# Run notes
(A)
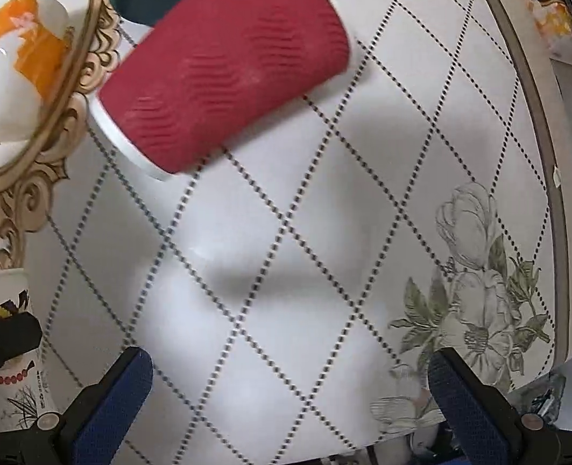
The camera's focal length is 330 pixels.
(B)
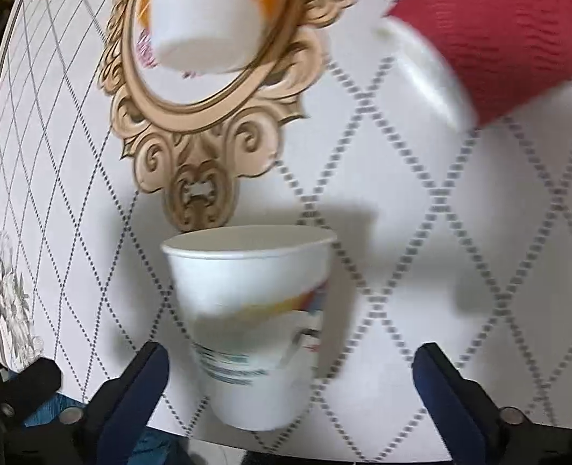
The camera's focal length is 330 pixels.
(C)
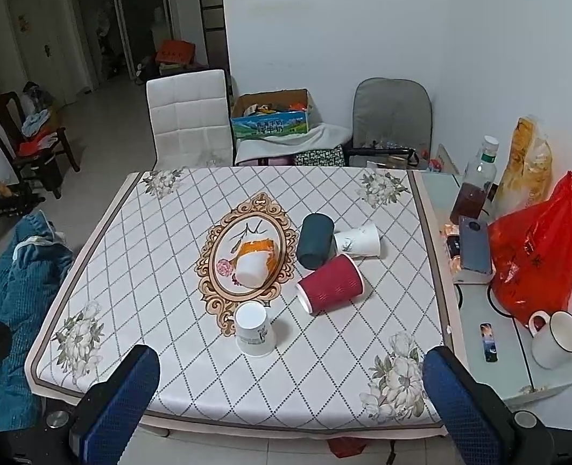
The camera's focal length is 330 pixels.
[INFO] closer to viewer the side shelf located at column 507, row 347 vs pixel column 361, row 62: the side shelf located at column 507, row 347
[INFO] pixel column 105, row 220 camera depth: 91.4 centimeters
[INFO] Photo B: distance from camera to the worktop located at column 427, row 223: 16.5 centimeters
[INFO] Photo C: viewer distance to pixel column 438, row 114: 144.7 centimeters
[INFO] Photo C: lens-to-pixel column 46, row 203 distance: 222.3 centimeters
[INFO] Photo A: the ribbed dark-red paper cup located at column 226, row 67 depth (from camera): 12.6 centimeters
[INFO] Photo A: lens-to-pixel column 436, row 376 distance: 9.5 centimeters
